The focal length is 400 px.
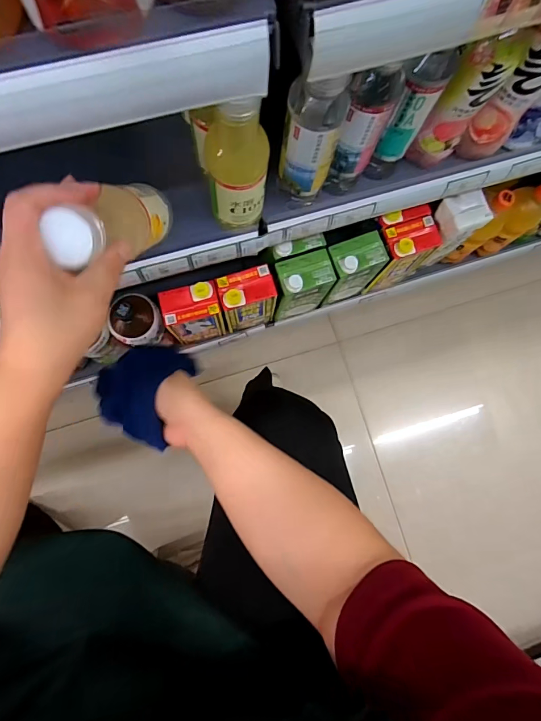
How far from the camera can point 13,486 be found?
26.0 centimetres

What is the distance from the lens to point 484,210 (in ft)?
2.145

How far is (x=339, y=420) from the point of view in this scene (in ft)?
3.102

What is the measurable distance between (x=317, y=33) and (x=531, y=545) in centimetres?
118.2

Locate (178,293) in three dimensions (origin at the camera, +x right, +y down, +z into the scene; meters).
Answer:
(-0.147, -0.108, 0.633)

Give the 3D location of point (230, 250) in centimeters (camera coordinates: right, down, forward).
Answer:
(-5.2, -14.3, 51.6)

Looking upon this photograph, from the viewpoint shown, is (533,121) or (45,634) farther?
(533,121)

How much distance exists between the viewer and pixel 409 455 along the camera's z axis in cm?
100.4

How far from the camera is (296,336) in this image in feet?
3.212

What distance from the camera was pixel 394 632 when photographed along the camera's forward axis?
265mm

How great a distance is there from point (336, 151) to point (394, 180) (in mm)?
132

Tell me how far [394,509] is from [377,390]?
0.968 ft

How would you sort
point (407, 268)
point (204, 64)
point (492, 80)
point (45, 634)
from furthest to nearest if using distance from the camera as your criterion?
point (407, 268) > point (45, 634) > point (492, 80) > point (204, 64)

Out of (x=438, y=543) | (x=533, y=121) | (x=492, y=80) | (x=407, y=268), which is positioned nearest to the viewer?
(x=492, y=80)

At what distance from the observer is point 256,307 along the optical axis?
69.8cm

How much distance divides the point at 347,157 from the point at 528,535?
1042mm

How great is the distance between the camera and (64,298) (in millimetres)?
263

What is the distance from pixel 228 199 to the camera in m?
0.429

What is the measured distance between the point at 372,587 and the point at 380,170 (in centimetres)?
48.8

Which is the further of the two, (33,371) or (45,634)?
(45,634)

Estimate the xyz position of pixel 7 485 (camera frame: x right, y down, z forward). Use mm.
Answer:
(-170, 80, 255)

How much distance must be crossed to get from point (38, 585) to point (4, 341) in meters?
0.375

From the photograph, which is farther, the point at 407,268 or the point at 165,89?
the point at 407,268
